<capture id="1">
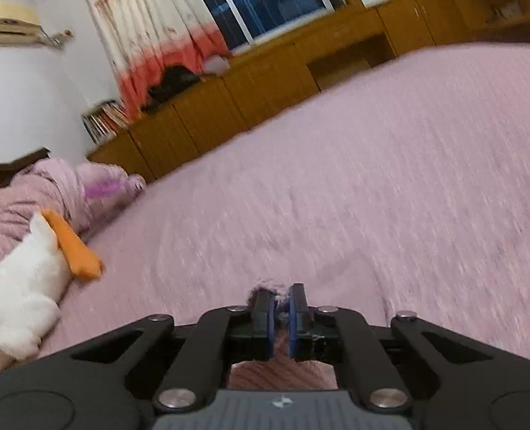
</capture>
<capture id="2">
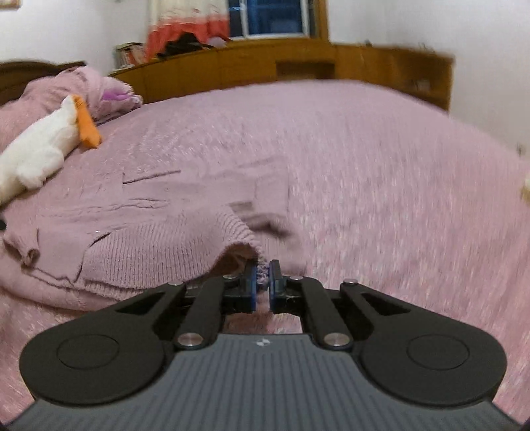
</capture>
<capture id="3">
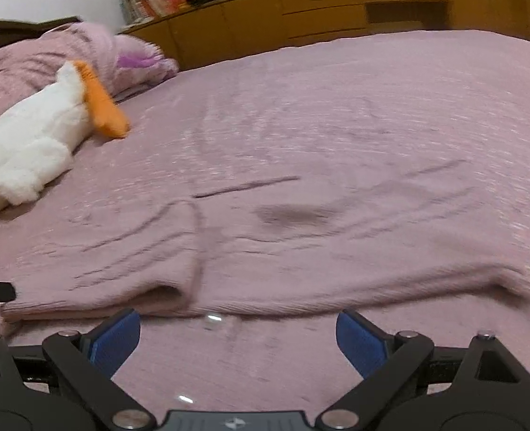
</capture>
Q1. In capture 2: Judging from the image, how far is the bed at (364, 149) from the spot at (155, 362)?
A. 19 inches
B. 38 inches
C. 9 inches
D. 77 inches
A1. A

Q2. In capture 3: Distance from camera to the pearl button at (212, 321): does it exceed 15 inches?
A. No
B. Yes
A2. A

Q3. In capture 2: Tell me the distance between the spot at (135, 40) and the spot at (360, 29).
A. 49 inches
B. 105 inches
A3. B

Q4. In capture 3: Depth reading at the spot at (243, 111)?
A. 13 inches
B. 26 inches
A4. B

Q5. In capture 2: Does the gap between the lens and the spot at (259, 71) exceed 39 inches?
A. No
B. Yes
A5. B

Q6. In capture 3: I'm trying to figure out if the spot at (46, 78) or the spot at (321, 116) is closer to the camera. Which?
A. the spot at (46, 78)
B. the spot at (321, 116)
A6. B

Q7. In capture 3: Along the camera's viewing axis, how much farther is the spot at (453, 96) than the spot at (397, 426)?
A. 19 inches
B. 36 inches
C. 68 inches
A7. A

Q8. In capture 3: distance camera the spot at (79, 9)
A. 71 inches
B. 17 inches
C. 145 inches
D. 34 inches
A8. A

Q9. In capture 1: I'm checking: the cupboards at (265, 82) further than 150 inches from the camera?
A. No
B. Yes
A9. A

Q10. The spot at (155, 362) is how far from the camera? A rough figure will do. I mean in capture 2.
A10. 2 inches.

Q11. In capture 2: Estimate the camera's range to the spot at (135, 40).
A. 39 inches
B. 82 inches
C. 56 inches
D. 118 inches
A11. B

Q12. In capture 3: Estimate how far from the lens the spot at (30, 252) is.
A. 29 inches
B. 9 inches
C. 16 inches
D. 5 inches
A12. C

